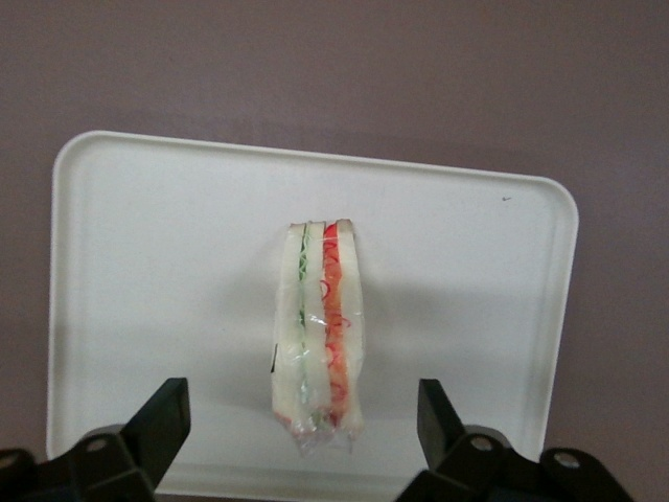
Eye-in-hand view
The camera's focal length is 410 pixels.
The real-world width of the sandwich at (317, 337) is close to 0.055 metres.
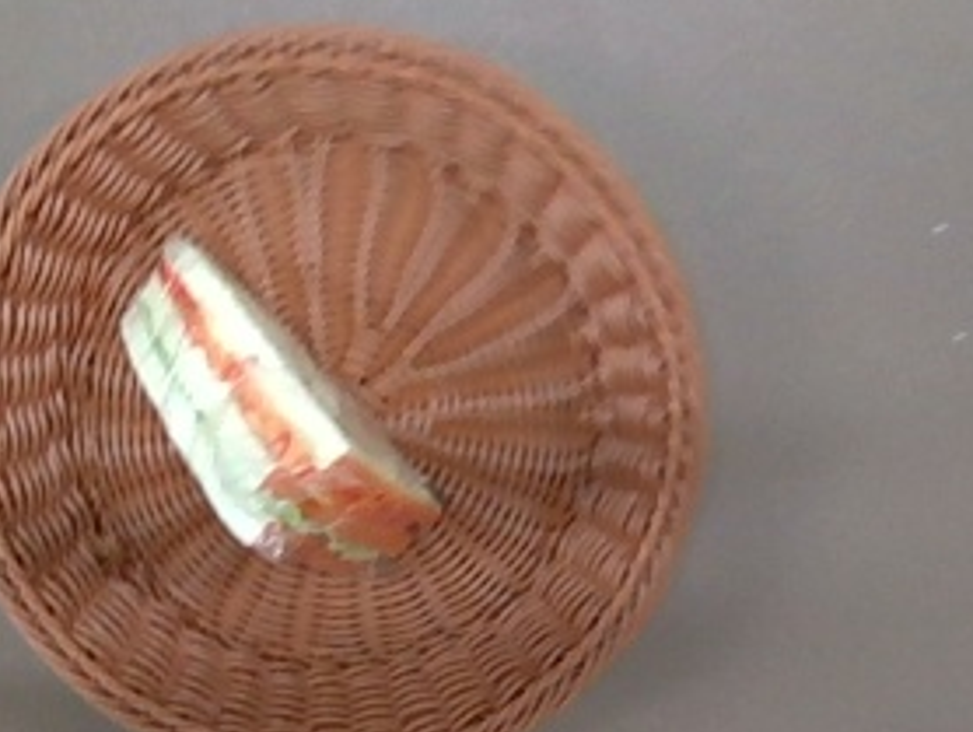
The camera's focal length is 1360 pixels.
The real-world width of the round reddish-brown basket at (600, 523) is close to 0.291 metres.
